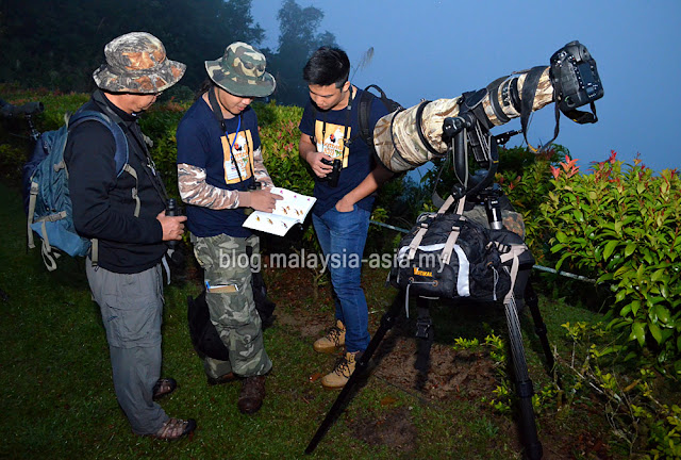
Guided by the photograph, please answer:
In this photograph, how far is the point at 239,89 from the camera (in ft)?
10.4

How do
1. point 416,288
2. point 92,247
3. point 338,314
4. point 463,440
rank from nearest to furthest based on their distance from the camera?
point 416,288, point 92,247, point 463,440, point 338,314

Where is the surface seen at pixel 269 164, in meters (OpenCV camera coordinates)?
(-0.80, -0.74, 5.23)

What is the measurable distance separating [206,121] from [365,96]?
4.03 ft

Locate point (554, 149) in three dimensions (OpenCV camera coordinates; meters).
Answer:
(2.46, -0.92, 5.32)

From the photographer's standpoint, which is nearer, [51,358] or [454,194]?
[454,194]

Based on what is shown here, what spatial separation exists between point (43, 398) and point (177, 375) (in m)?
1.14

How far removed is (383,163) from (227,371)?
2.65 m

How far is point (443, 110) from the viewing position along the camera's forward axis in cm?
229

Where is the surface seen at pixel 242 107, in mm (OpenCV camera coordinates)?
(-699, -872, 3289)

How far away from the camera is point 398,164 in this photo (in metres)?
2.41

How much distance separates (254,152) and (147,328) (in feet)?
5.13

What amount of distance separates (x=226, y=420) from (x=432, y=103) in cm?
300

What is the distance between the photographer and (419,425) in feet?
12.0

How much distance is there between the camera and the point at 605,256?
312 centimetres

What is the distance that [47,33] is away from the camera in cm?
4319

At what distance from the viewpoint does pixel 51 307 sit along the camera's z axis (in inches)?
221

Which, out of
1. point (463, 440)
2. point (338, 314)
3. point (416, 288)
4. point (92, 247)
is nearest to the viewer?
point (416, 288)

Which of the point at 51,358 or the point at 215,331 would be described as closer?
the point at 215,331

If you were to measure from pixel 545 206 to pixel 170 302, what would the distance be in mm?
4247

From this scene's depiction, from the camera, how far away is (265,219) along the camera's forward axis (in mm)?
3529

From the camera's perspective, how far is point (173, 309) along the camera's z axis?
5.43 meters

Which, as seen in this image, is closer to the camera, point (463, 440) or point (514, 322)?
point (514, 322)
